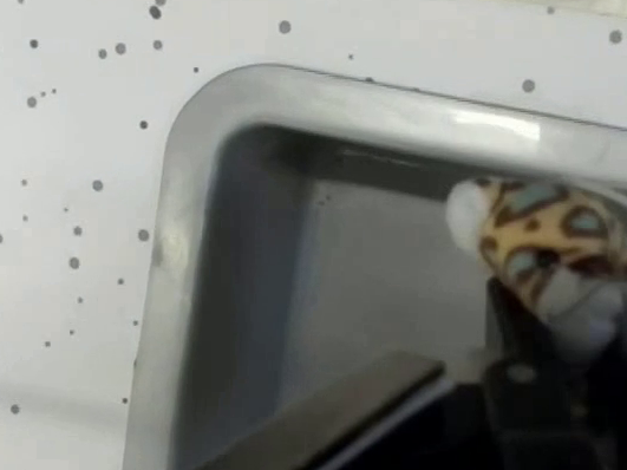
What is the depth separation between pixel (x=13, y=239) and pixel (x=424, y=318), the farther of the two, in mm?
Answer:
47 mm
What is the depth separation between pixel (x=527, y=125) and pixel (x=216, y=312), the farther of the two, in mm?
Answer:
49 mm
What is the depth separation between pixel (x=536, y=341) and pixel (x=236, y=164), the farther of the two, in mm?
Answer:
98 mm
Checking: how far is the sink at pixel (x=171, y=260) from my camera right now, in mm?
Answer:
234 mm
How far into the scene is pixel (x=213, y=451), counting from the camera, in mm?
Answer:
269 mm
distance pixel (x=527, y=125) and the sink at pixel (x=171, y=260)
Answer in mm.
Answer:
99 mm
